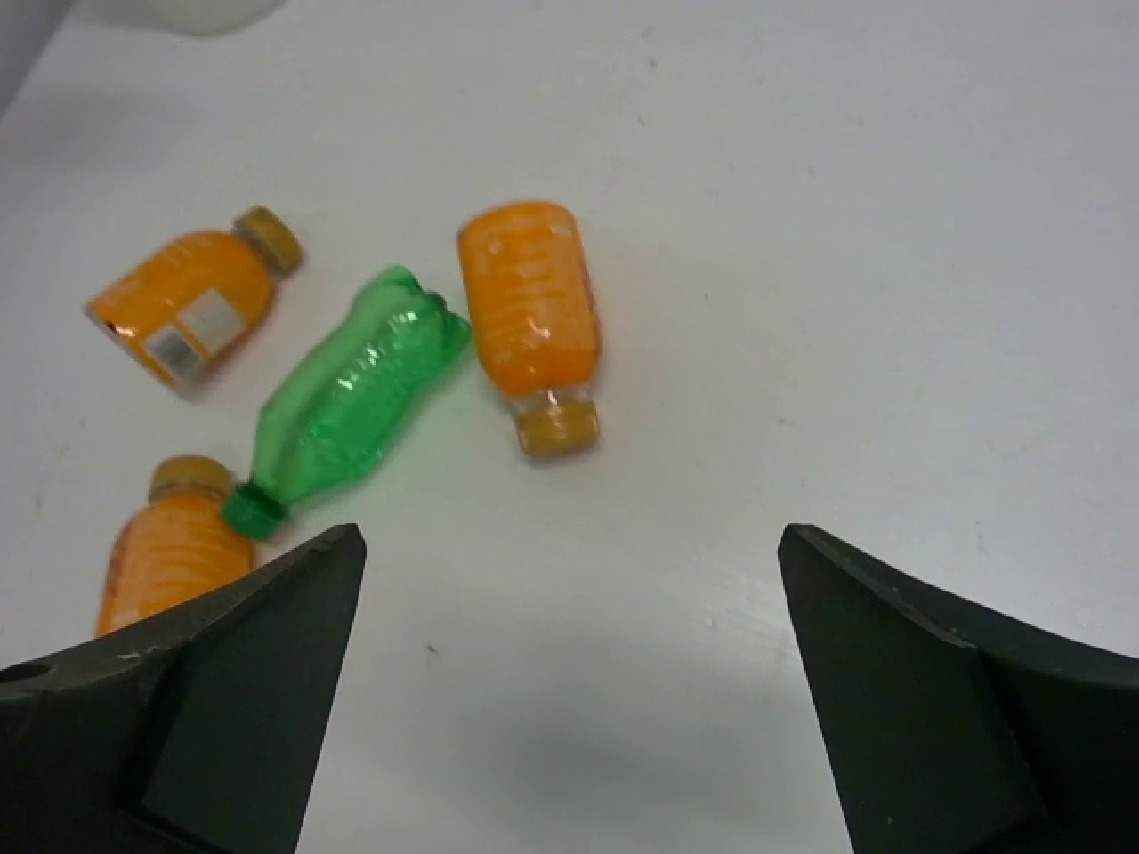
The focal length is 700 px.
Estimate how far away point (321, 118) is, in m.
0.51
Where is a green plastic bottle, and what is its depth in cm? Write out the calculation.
Location: (333, 417)
Edges: (238, 531), (439, 296)
Size in the image = sqrt((439 - 238)^2 + (531 - 296)^2) = 309 px
True size ≈ 15.9 cm
Distance = focal length * true size / size in the image = 700 * 15.9 / 309 = 36.0 cm
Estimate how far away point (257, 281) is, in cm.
42.5
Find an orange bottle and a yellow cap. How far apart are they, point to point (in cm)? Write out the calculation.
Orange bottle: pixel (520, 249), depth ≈ 33.4 cm
Yellow cap: pixel (563, 427), depth ≈ 33.4 cm
Difference across the image ≈ 8.7 cm
Depth difference = 33.4 - 33.4 = 0.0 cm
Total distance = sqrt(difference across the image^2 + depth difference^2) = sqrt(8.7^2 + 0.0^2) = 8.7 cm
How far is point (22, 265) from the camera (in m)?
0.53
